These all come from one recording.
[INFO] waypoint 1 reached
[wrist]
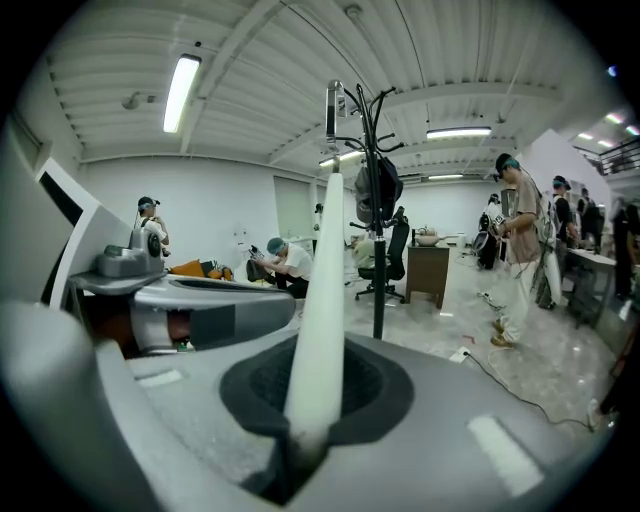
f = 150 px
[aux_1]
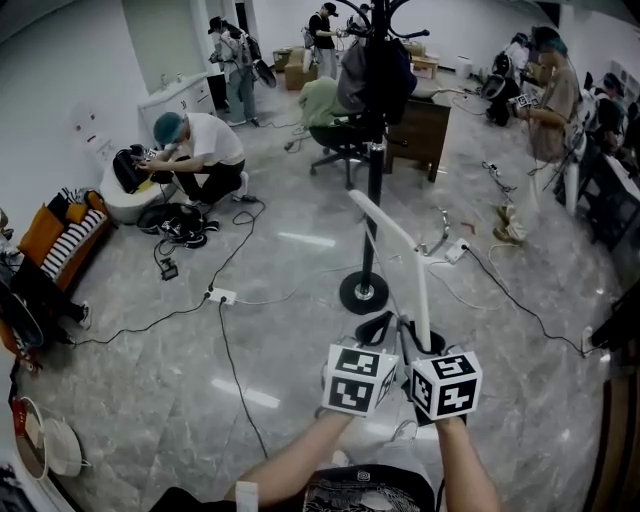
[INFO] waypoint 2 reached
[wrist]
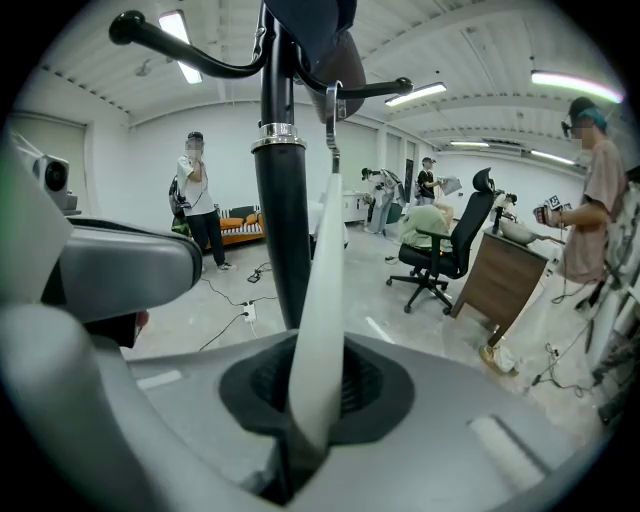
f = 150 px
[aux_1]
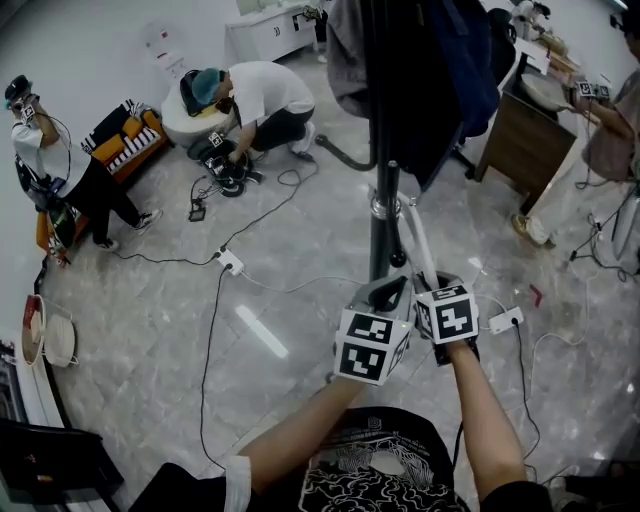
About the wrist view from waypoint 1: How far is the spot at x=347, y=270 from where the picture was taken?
Roughly 3.62 m.
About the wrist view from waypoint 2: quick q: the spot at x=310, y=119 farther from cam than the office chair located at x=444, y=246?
yes
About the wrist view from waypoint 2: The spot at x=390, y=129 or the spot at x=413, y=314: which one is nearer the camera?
The spot at x=413, y=314, by the look of it.
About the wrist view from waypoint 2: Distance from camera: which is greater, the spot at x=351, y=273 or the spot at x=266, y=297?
The spot at x=351, y=273 sits farther back.
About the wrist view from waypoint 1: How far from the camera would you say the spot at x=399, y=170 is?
Around 4.56 m.
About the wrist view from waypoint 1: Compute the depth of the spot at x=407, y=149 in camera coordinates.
Roughly 3.05 m from the viewpoint.
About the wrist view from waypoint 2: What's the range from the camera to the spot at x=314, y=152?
Roughly 2.94 m from the viewpoint.
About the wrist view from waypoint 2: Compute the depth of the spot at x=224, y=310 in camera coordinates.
I'd say 1.20 m.
